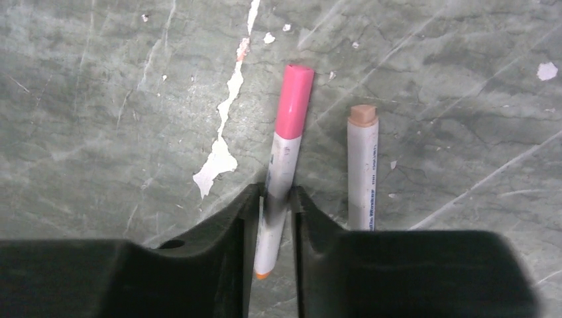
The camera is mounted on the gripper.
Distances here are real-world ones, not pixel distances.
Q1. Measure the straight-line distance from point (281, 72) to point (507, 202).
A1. 5.0 inches

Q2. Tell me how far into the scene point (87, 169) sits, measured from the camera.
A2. 6.4 inches

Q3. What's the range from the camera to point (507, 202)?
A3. 5.5 inches

